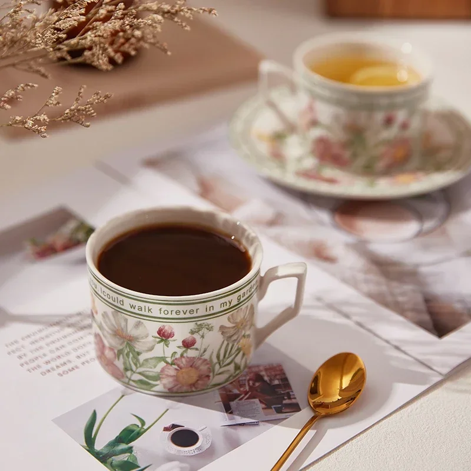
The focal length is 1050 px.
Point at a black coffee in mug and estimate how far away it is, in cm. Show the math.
Pixel: (173, 260)
Endpoints: (98, 260), (250, 260)
Span in the image = 250 - 98 = 152 px
True span ≈ 7.5 cm
Distance = focal length * true span / span in the image = 1050 * 7.5 / 152 = 51.8 cm
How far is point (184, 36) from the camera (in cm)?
87.1
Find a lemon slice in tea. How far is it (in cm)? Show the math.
Pixel: (384, 76)
Endpoints: (350, 78), (418, 75)
Span in the image = sqrt((418 - 350)^2 + (78 - 75)^2) = 68 px
True span ≈ 4.7 cm
Distance = focal length * true span / span in the image = 1050 * 4.7 / 68 = 72.6 cm
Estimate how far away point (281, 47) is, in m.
0.937
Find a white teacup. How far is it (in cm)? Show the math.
Pixel: (183, 321)
Endpoints: (95, 334), (303, 286)
Span in the image = sqrt((303 - 95)^2 + (334 - 286)^2) = 213 px
True span ≈ 10.2 cm
Distance = focal length * true span / span in the image = 1050 * 10.2 / 213 = 50.3 cm
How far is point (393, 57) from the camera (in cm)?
72.8
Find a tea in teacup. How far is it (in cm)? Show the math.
Pixel: (366, 71)
Endpoints: (309, 66), (420, 77)
Span in the image = sqrt((420 - 309)^2 + (77 - 66)^2) = 112 px
True span ≈ 7.6 cm
Distance = focal length * true span / span in the image = 1050 * 7.6 / 112 = 71.2 cm
